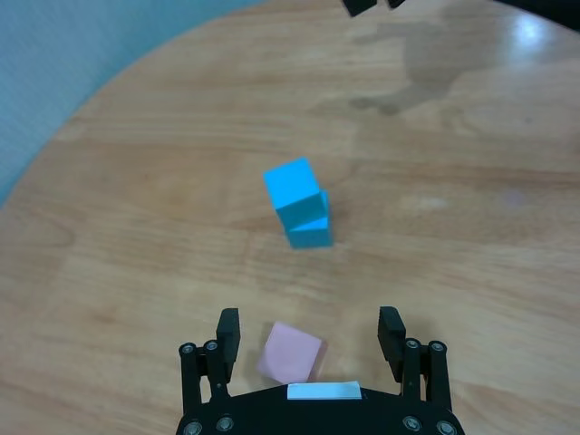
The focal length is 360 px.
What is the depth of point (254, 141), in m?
0.325
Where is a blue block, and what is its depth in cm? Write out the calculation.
Position in the image: (293, 188)
Endpoints: (283, 165), (306, 222)
Size in pixels = √((306 − 283)² + (222 − 165)²) = 61 px
Actual size ≈ 4.0 cm
Distance from the camera = focal length × actual size / size in pixels = 360 × 4.0 / 61 = 23.6 cm
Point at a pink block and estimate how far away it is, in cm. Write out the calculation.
Position in the image: (291, 349)
Endpoints: (278, 380), (300, 330)
Size in pixels = √((300 − 278)² + (380 − 330)²) = 55 px
Actual size ≈ 3.0 cm
Distance from the camera = focal length × actual size / size in pixels = 360 × 3.0 / 55 = 19.6 cm
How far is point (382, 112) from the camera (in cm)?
30.7
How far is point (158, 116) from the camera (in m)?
0.372
